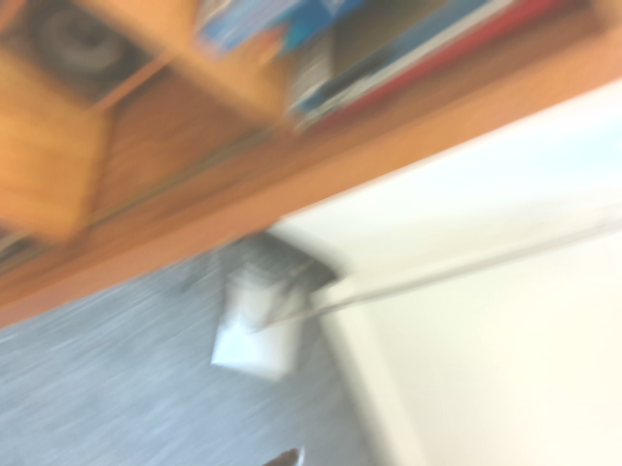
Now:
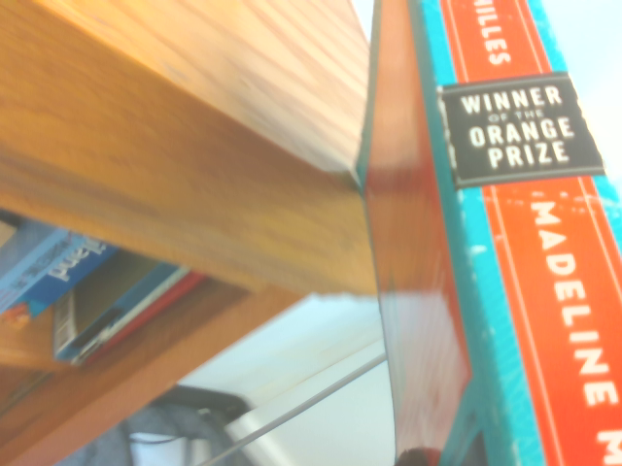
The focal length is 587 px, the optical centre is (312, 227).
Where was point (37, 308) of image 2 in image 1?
[296, 34]
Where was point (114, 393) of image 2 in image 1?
[370, 143]
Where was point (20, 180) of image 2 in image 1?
out of view
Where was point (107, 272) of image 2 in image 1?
[386, 6]
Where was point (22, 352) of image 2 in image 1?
[264, 87]
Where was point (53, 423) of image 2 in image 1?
[283, 170]
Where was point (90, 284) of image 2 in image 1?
[358, 22]
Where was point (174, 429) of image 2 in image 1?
[281, 269]
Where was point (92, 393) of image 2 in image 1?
[339, 142]
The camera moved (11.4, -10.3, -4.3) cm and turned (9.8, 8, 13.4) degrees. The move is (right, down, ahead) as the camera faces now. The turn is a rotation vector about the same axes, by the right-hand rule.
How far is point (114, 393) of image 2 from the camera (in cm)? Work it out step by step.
Same point in image 1: (370, 143)
Lens distortion: small
Corrected for the turn = (370, 143) rotated by (-9.8, -8, -13.4) degrees = (279, 242)
Shift in x = 279 − 114 = 165 px
Pixels from centre = 279 − 312 = -33 px
Depth = (focal length × move right − pixels from centre × move ahead) ÷ shift = (587 × 11.4 − (-33) × (-4.3)) ÷ 165 = (6691.8 − 141.9) ÷ 165 = 6549.9 ÷ 165 = 39.7 cm
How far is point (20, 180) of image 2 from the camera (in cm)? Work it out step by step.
Same point in image 1: out of view, so can't triangulate
Depth by eye ≈ 21.2 cm
